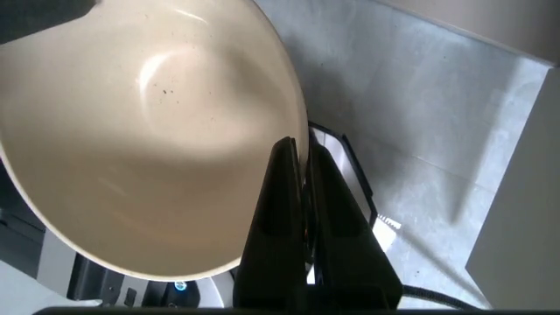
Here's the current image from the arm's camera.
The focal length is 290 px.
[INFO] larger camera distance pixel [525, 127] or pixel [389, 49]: pixel [389, 49]
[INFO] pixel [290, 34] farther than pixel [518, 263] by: 246mm
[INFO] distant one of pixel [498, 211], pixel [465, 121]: pixel [465, 121]
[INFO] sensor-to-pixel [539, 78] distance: 586mm
